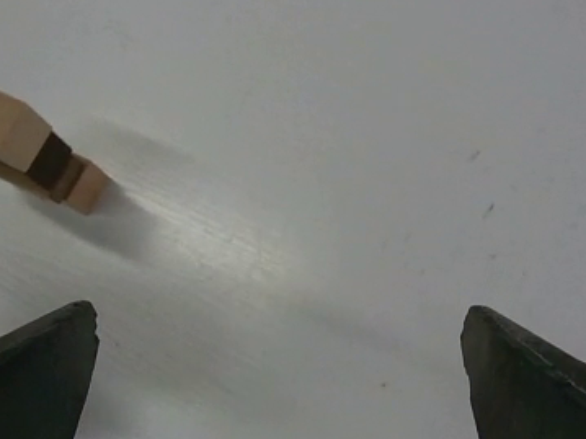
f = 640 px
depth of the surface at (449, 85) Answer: 41.4 centimetres.
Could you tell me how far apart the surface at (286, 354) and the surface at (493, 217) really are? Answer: 14.9 centimetres.
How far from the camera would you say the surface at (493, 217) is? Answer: 38.4 centimetres.
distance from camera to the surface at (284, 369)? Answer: 37.4 centimetres.
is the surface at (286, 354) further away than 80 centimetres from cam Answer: No.
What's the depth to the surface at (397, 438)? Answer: 35.4 centimetres.
